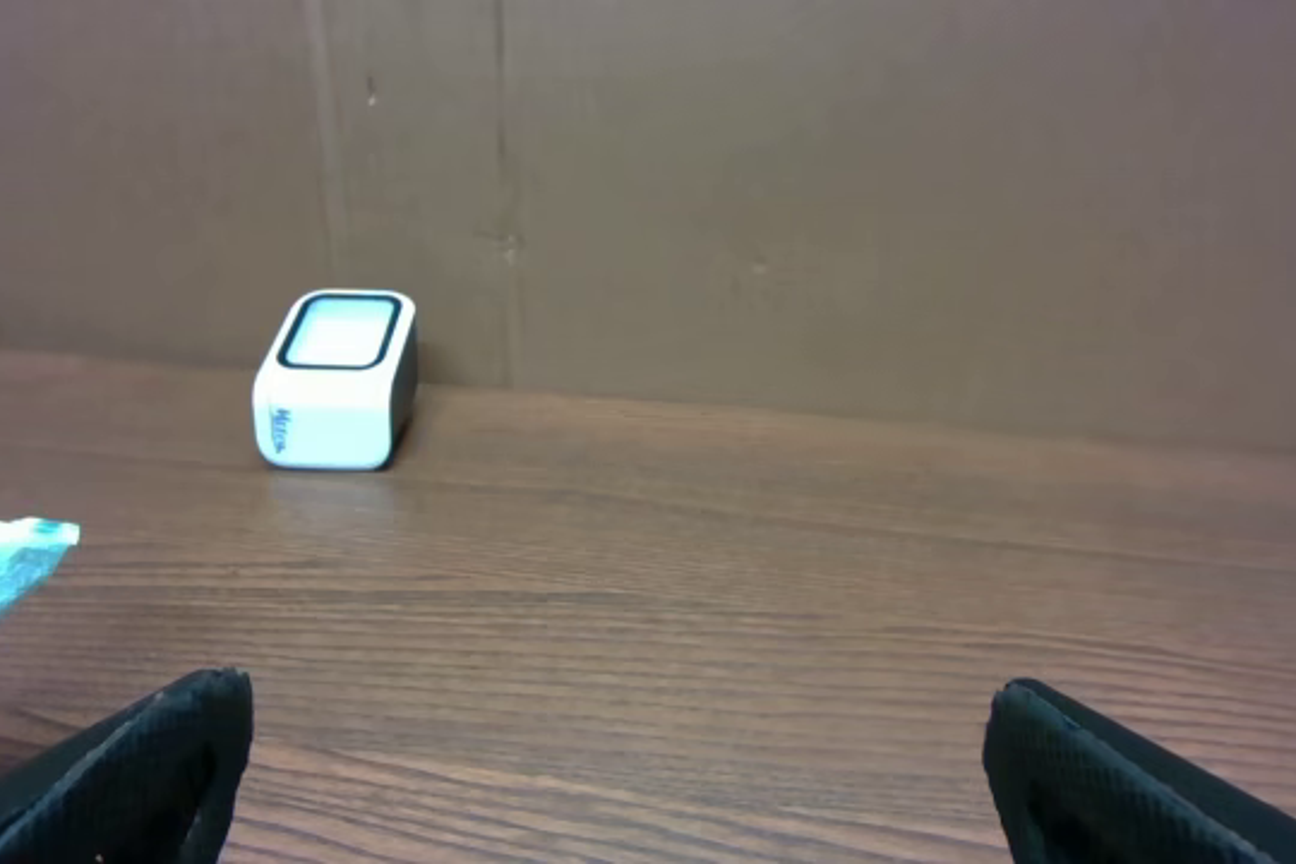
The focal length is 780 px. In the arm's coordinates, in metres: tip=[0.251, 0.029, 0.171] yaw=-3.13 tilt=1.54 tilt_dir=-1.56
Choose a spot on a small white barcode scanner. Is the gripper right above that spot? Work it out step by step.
Small white barcode scanner: pixel (332, 392)
Going straight down, the gripper lands: below the image
Error right in the image ~ -0.182 m
Error up in the image ~ 0.380 m
Image right, in the arm's axes = (cos(yaw), sin(yaw)) = (cos(-3.13), sin(-3.13)) = (-1.000, -0.012)
Image up, in the arm's axes = (-sin(yaw), cos(yaw)) = (0.012, -1.000)
Move = error right * image right + error up * image up = -0.182 * (-1.000, -0.012) + 0.380 * (0.012, -1.000) = (0.187, -0.378) m
Target = tip + move = (0.251, 0.029) + (0.187, -0.378) = (0.438, -0.349) m
Length of the move = sqrt(0.187**2 + (-0.378)**2) = 0.422 m
Lined up (within 0.02 m)? 0.422 >= 0.02, so no
